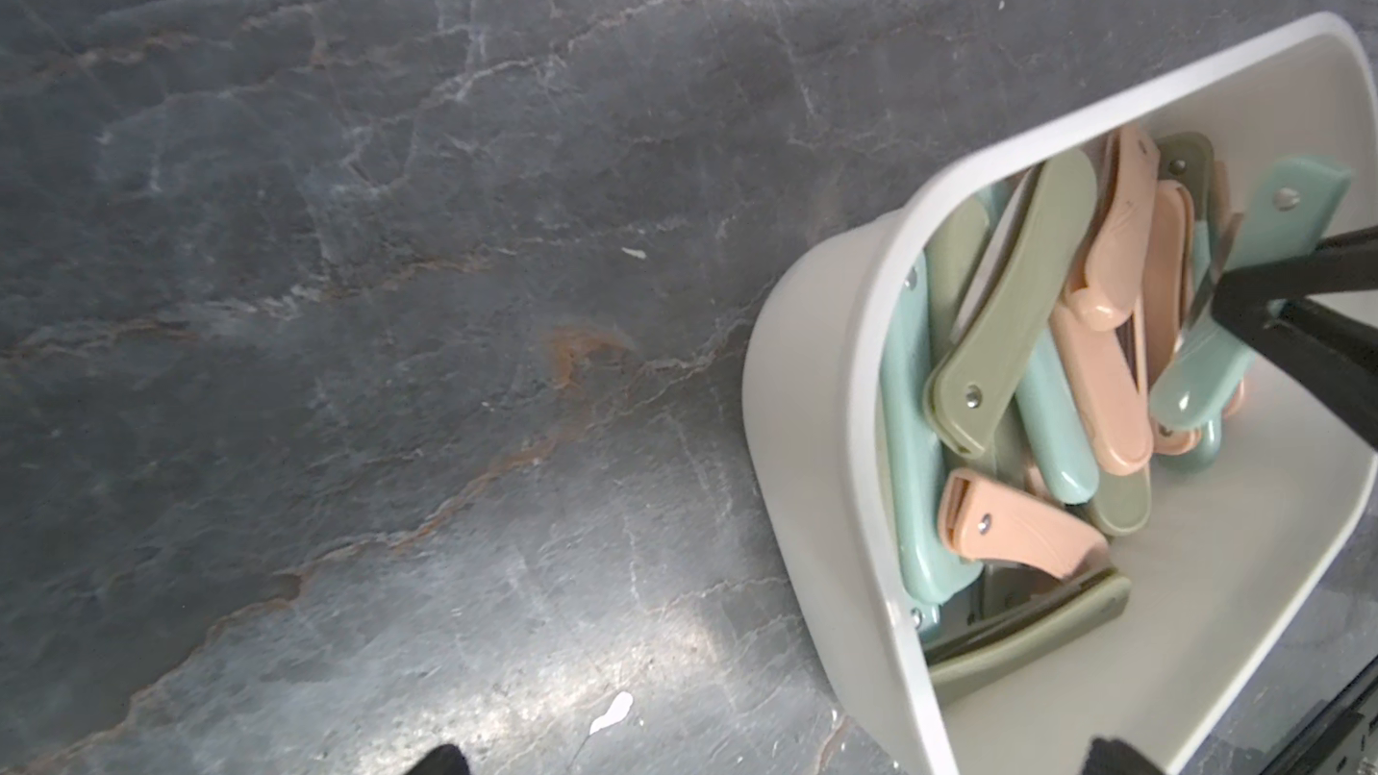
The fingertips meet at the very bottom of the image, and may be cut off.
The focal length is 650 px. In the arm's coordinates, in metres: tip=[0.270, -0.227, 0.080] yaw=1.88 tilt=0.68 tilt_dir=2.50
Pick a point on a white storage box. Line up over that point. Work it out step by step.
White storage box: at (1240, 540)
Where the gripper would land: (608, 604)
Offset right in the picture ≈ 0.215 m
Offset up in the picture ≈ -0.009 m, after correcting for the viewing angle (in raw pixels, the point is above the landing spot)
Picture right, in the arm's axes = (cos(yaw), sin(yaw)) = (cos(1.88), sin(1.88)) = (-0.304, 0.953)
Picture up, in the arm's axes = (-sin(yaw), cos(yaw)) = (-0.953, -0.304)
Move = offset right × picture right + offset up × picture up = 0.215 × (-0.304, 0.953) + (-0.009) × (-0.953, -0.304) = (-0.057, 0.208) m
Target = tip + move = (0.270, -0.227) + (-0.057, 0.208) = (0.213, -0.019) m
Length of the move = √((-0.057)² + 0.208²) = 0.216 m
Lined up already (within 0.02 m)? 0.216 ≥ 0.02, so no
